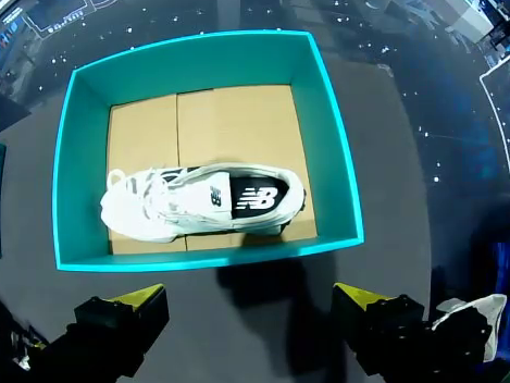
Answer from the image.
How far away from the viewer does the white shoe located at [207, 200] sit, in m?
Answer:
0.257 metres.
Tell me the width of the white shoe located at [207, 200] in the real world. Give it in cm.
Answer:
7.8 centimetres.
